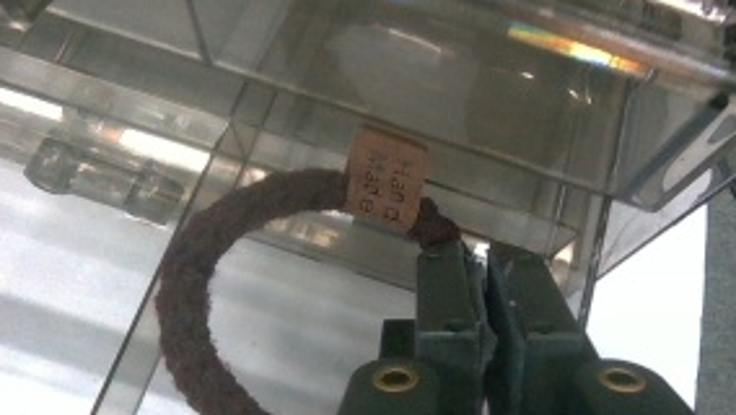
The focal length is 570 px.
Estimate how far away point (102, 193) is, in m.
0.157
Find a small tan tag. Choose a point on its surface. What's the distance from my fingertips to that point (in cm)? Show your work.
Where the fingertips would meet: at (463, 294), depth ≈ 11.2 cm
Small tan tag: at (387, 156), depth ≈ 9.5 cm
Forward = object depth − fingertip depth = 9.5 − 11.2 = -1.7 cm
Right of the fingertips ≈ -1.4 cm
Down from the fingertips ≈ -2.4 cm
Distance = √(forward² + right² + down²) = √((-1.7)² + (-1.4)² + (-2.4)²) = 3.3 cm
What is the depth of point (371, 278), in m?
0.160
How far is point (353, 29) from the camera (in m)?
0.078
